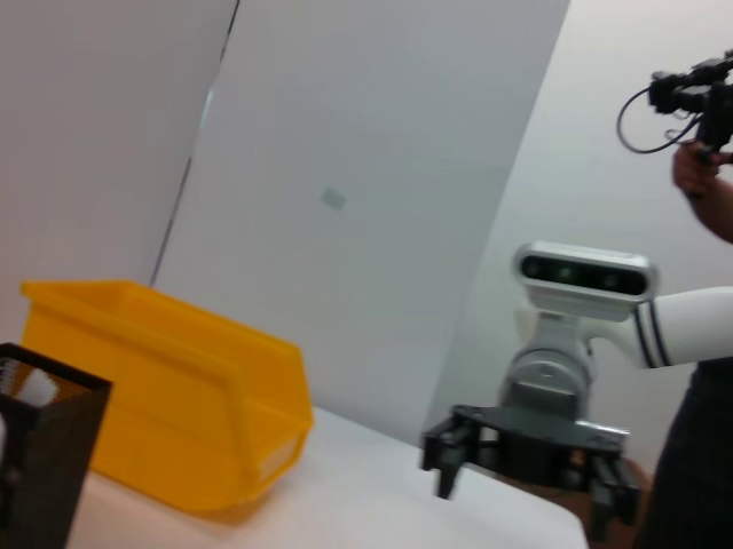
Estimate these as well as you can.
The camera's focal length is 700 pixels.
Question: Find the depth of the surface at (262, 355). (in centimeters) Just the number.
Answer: 61.7

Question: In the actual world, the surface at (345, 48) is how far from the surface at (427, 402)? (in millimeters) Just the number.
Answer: 463

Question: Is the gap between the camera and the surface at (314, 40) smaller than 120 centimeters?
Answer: yes

